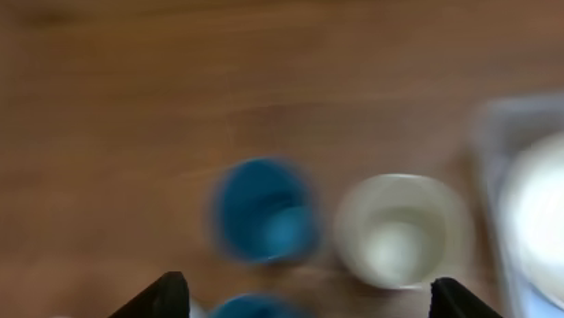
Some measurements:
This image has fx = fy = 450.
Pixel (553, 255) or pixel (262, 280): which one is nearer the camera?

pixel (553, 255)

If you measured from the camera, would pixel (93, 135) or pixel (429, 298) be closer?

pixel (429, 298)

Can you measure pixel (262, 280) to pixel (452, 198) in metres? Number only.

0.244

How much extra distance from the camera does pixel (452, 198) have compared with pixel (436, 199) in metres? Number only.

0.148

